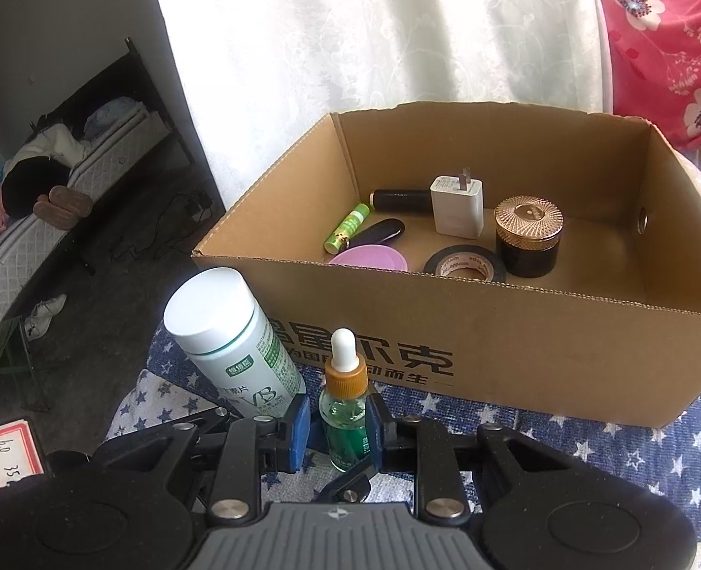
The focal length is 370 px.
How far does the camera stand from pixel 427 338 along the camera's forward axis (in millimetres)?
181

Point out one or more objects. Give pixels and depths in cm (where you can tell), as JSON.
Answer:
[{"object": "green dropper bottle", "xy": [345, 412], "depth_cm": 13.2}, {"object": "black tape roll", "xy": [465, 269]}, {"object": "white vitamin bottle", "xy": [233, 338], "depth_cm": 17.9}, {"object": "cardboard box", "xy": [489, 324], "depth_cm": 15.2}, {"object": "star-patterned cloth", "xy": [588, 452], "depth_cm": 16.8}]

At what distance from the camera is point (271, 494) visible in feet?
0.645

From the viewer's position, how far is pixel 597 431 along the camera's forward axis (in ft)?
0.572

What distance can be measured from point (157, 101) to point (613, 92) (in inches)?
87.65

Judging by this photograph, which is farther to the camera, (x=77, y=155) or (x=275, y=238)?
(x=77, y=155)

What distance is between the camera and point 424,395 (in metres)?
0.226

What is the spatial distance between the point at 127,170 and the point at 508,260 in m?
2.018

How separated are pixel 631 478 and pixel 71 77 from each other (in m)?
3.069

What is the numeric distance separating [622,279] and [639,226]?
5.8 centimetres

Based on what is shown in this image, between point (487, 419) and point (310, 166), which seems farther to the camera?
point (310, 166)

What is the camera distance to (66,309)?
1420 millimetres

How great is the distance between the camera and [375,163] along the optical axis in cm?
35.7

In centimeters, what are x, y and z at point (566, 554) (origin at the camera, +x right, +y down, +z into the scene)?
(3.4, 4.0, 3.8)

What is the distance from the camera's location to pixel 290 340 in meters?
0.240

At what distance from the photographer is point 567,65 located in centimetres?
74.4

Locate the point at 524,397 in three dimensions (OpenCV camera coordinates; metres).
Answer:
(0.101, 0.063, 0.189)
